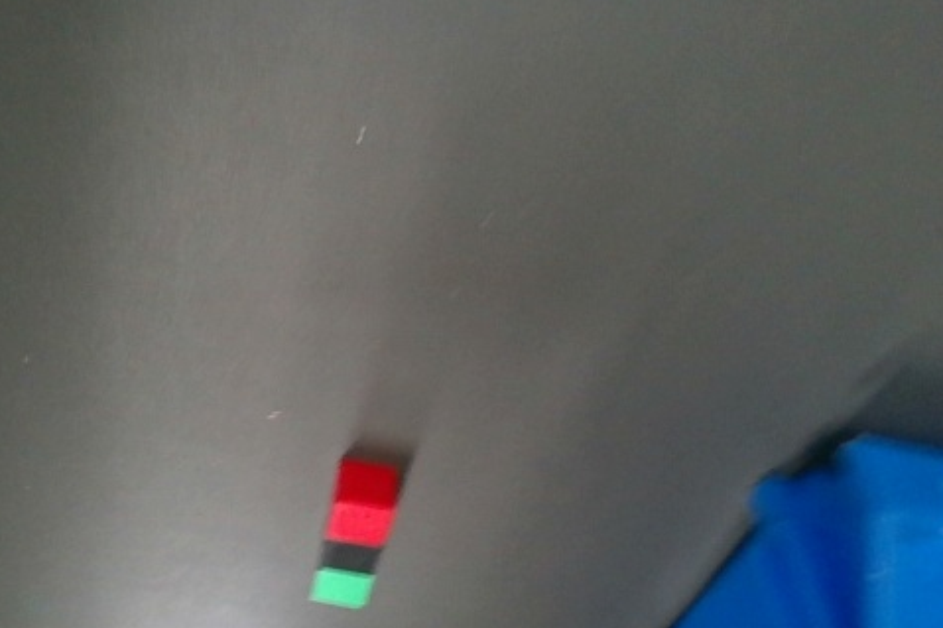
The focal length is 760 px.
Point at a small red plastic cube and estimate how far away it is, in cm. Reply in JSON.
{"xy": [367, 495], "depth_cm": 45.0}
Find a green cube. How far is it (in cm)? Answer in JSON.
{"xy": [335, 587], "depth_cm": 51.5}
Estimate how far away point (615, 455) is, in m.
0.45
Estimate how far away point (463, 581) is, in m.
0.55
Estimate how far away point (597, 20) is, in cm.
29.1
